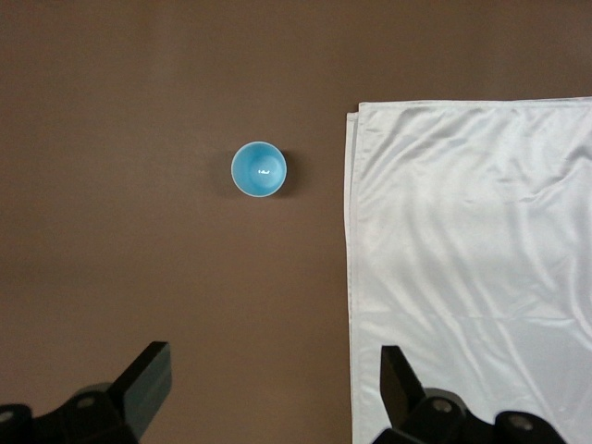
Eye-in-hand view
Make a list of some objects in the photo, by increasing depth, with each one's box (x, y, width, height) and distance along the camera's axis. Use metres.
- white satin cloth: [345, 98, 247, 346]; 0.573 m
- blue cup: [231, 142, 56, 55]; 0.576 m

